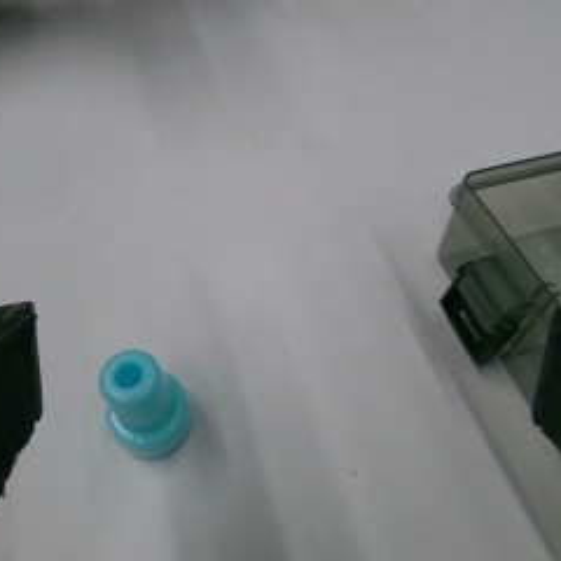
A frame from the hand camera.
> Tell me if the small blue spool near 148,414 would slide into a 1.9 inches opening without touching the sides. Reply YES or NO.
YES.
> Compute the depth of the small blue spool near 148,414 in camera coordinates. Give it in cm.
14.5 centimeters.
